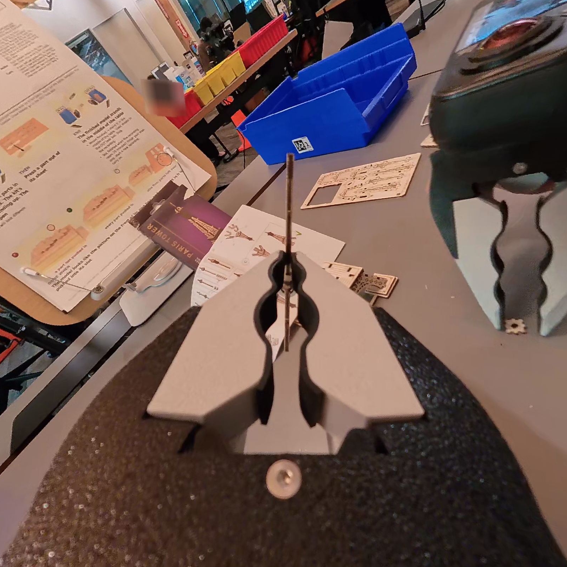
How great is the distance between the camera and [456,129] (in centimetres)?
9.6

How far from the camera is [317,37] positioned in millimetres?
3742

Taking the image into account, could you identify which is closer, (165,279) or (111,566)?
(111,566)

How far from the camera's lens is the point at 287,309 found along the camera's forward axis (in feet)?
0.565

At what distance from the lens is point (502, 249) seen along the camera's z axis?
0.808ft

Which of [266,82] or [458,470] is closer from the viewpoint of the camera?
[458,470]

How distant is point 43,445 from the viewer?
410 millimetres

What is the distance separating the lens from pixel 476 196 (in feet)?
0.567

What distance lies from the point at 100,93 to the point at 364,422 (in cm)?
56.2

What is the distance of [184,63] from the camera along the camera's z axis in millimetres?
1898

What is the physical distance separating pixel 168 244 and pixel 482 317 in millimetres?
370

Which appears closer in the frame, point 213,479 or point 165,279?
point 213,479

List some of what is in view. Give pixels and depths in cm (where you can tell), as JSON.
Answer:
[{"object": "page", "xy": [38, 165], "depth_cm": 39.2}, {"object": "wooden parts sheet", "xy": [361, 183], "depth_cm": 42.2}, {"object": "ring", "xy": [514, 327]}, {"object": "folded instruction leaflet", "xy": [260, 249]}, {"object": "purple box", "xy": [182, 226], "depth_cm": 40.6}, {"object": "blue bin", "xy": [332, 110], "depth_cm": 45.5}]

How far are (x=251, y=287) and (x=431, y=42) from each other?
0.848 metres

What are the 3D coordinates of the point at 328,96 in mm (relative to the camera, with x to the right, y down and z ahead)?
(71, -288, 437)

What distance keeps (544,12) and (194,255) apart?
1.208ft

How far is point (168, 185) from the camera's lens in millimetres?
435

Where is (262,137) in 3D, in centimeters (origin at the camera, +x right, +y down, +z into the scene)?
(-4.2, -30.5, 59.3)
